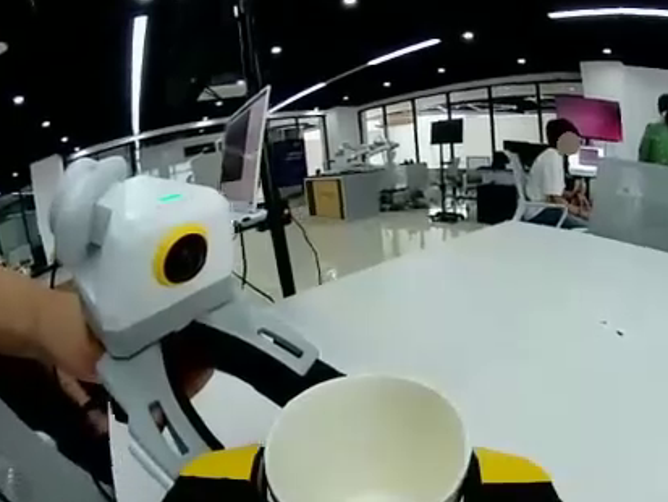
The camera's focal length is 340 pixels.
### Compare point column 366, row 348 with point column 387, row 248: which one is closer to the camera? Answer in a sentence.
Point column 366, row 348 is in front.

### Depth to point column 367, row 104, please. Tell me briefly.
Roughly 220.1 inches.

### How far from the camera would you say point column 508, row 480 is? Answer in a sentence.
It's 2.7 inches away.

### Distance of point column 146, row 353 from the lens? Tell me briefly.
About 5.3 inches from the camera.

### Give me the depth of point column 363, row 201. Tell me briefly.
Looks like 201.0 inches.

